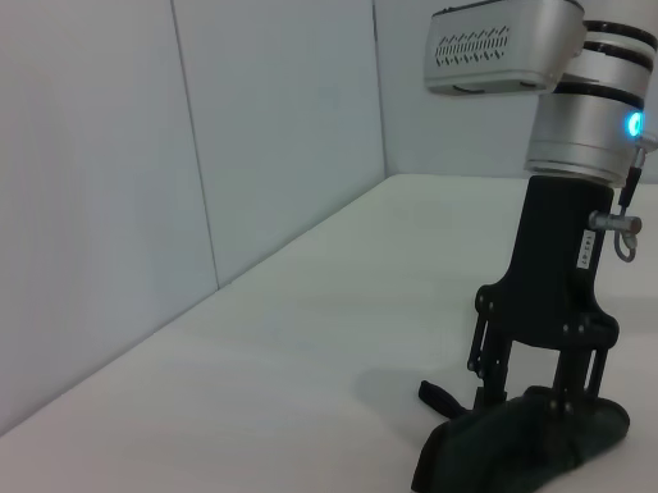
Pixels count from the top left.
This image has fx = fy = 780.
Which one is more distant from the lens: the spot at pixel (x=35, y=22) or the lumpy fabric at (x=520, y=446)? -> The farther one is the spot at pixel (x=35, y=22).
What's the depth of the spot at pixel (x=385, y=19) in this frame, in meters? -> Estimated at 0.955 meters.
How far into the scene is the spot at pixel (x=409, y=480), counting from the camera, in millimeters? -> It's 457 millimeters away.
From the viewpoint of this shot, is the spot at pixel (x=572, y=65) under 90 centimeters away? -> Yes.
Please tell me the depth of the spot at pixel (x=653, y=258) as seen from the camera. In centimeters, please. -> I'd estimate 72.0 centimeters.
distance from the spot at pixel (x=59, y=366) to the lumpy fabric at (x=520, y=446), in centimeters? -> 33.8 centimeters
